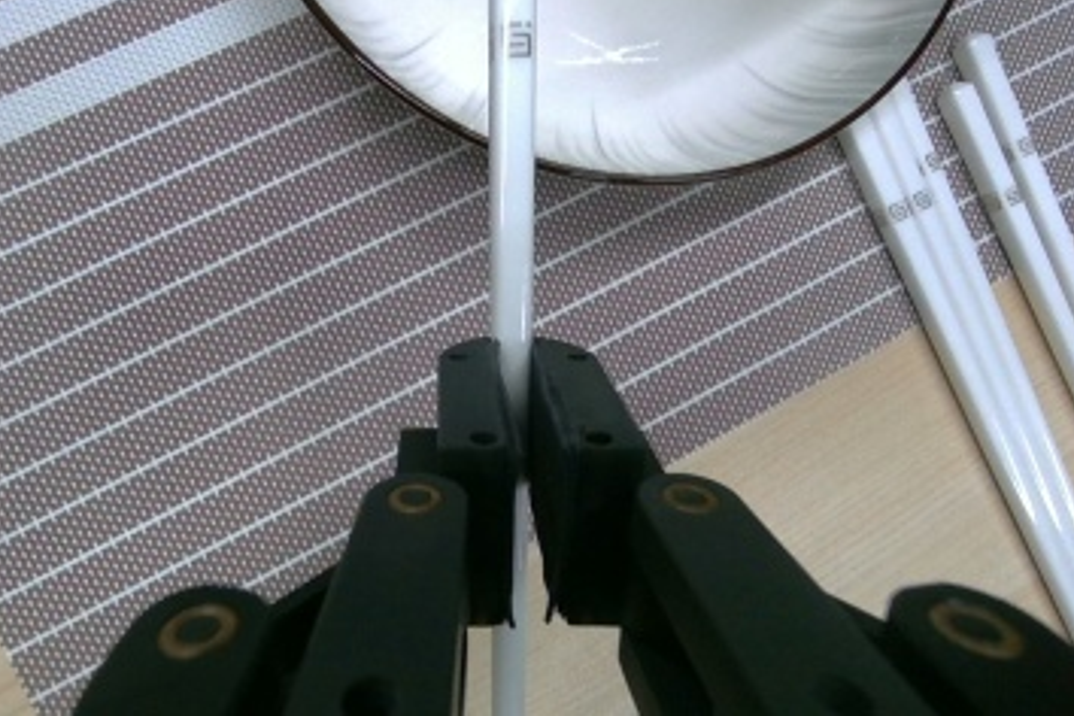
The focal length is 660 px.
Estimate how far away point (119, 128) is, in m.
0.168
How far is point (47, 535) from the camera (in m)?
0.162
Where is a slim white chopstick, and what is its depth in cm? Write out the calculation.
Position in the image: (1026, 465)
Edges: (960, 398), (1021, 370)
Size in the image = √((1021 − 960)² + (398 − 370)²) = 67 px
Actual size ≈ 1.9 cm
Distance from the camera = focal length × actual size ÷ size in the image = 660 × 1.9 ÷ 67 = 18.7 cm
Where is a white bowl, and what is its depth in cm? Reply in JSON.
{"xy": [699, 80], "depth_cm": 17.5}
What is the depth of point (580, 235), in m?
0.179
